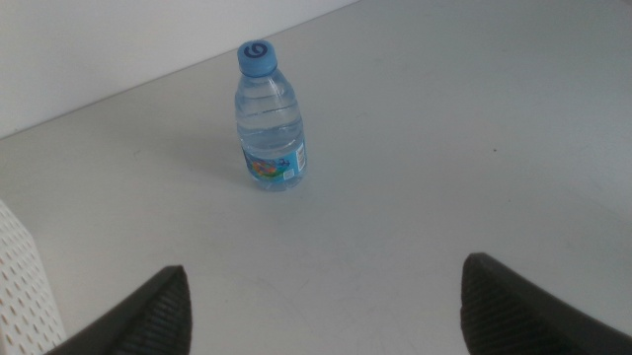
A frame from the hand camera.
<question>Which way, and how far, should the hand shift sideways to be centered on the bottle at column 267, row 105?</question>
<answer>left: 4.7 centimeters</answer>
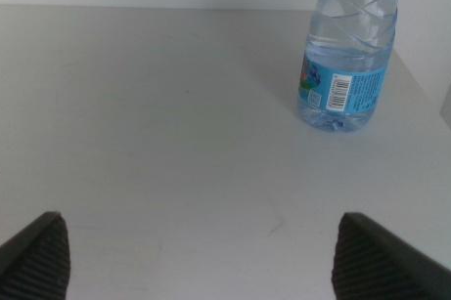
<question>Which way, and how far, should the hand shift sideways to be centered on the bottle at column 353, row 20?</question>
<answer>right: 11.9 centimeters</answer>
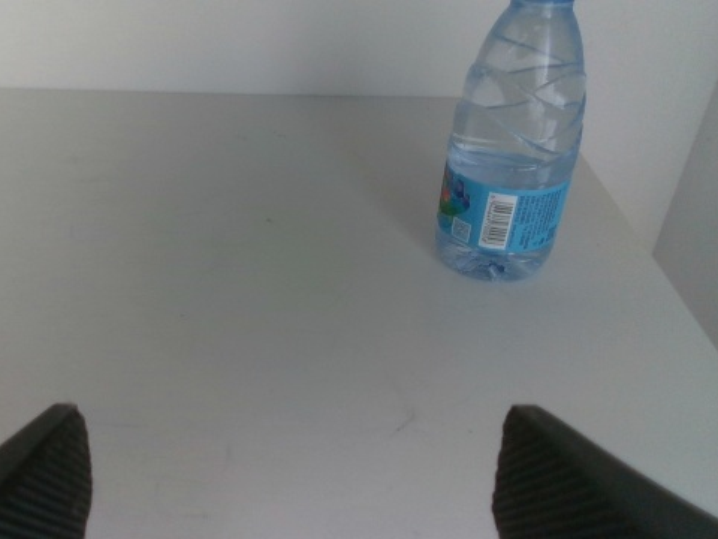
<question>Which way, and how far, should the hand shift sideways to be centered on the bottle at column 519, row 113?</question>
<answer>right: 11.7 centimeters</answer>
